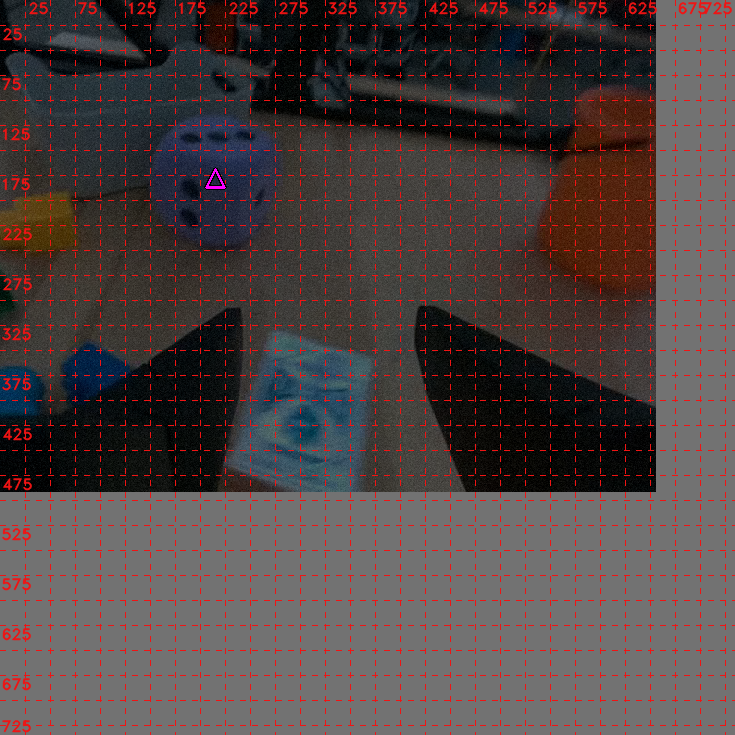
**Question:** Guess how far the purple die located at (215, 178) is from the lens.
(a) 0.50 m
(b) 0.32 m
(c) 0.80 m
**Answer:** b

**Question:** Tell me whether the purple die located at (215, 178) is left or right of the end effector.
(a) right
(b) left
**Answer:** b

